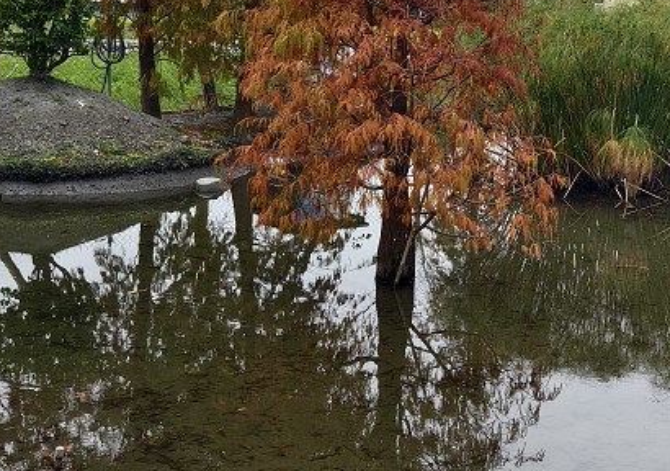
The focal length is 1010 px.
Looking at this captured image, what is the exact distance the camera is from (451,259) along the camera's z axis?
9634 mm

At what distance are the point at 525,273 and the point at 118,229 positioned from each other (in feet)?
14.4

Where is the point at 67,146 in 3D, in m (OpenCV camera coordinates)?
(-3.35, -1.15, 13.27)

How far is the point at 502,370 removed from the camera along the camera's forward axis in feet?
22.1

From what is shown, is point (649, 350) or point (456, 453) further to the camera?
point (649, 350)

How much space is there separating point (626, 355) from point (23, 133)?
8.92 m

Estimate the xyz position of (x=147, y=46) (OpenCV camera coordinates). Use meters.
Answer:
(-2.97, -3.05, 16.53)

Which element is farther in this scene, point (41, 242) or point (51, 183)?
point (51, 183)

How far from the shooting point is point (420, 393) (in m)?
6.35

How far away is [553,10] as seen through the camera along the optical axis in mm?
13168

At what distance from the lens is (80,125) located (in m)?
13.7

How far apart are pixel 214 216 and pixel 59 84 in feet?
13.9

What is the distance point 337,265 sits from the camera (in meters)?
9.46

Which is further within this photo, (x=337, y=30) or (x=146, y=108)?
(x=146, y=108)

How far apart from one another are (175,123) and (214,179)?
4286 mm

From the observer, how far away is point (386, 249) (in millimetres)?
8546

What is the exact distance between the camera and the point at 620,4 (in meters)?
14.4

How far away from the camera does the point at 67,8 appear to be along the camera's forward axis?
1409 centimetres

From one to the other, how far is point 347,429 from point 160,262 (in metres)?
4.22

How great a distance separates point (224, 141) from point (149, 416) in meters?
10.6

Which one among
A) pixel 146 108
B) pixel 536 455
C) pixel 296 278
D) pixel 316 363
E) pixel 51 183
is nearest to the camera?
pixel 536 455

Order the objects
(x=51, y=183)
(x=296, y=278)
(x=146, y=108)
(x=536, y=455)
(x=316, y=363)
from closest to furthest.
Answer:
(x=536, y=455), (x=316, y=363), (x=296, y=278), (x=51, y=183), (x=146, y=108)

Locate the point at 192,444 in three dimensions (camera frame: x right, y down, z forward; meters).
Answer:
(-0.74, 1.10, 5.60)
